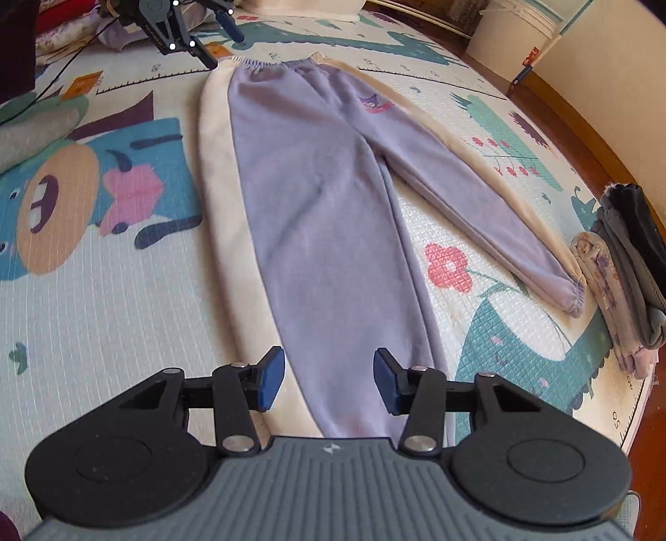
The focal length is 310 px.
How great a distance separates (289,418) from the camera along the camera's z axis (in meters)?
0.182

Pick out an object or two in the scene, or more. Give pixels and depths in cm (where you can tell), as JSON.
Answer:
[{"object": "white bucket", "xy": [512, 29]}, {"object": "pants", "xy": [325, 207], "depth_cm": 27.3}]

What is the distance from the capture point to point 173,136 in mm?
281

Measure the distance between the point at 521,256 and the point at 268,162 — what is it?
31.4 centimetres

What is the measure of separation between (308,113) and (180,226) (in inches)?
8.24

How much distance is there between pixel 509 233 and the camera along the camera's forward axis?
1.141 feet

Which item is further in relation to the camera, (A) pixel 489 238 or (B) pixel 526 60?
(B) pixel 526 60

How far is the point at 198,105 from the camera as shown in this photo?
317 millimetres

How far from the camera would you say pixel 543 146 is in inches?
23.93

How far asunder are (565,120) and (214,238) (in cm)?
162.3

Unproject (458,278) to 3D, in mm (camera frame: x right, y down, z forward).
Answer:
(127, -1, 285)

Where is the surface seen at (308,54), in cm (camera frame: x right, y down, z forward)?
(-3.8, -42.5, 47.1)

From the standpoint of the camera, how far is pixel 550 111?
0.994 meters

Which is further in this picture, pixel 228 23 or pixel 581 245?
pixel 581 245

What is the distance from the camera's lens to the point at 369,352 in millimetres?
219

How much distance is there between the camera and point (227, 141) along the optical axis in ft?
0.932

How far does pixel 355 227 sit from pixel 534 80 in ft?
5.263

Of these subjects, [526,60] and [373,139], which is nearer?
[373,139]
